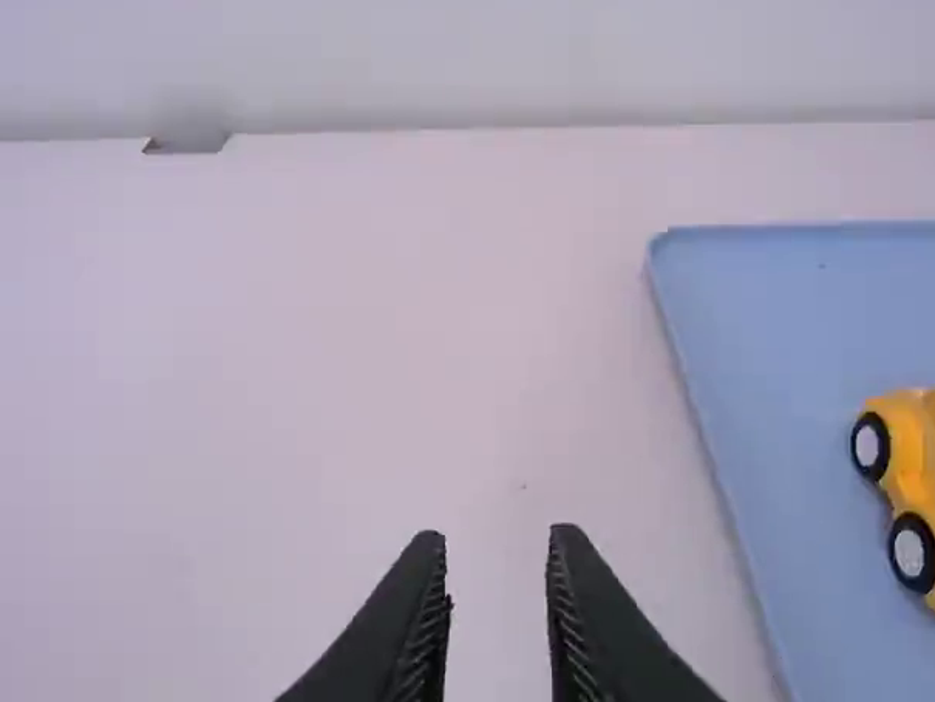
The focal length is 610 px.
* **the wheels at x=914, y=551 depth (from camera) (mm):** 225
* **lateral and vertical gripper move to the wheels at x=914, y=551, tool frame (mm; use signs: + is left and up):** -156, -97
